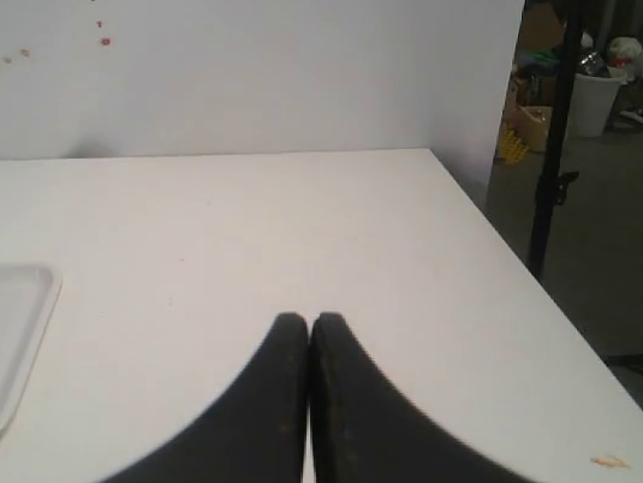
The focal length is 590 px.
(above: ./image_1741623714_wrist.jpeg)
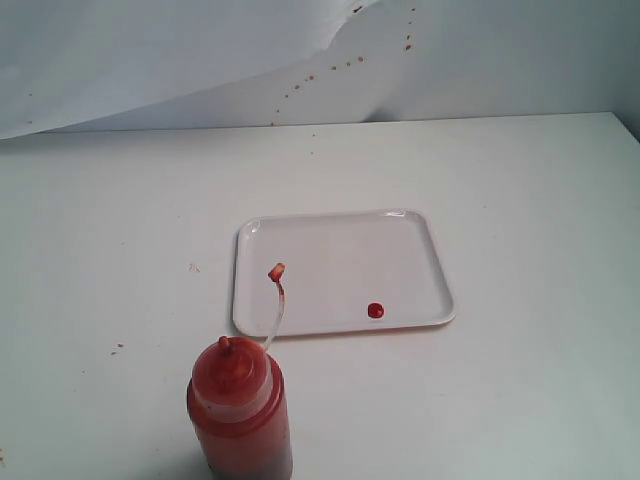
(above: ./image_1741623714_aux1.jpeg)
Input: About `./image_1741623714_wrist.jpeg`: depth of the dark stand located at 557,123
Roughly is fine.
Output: 31 inches
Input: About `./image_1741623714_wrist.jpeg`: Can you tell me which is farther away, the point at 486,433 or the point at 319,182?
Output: The point at 319,182
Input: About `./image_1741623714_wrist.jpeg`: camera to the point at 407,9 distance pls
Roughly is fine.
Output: 25 inches
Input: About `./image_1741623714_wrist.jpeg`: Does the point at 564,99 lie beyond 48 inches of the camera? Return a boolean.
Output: False
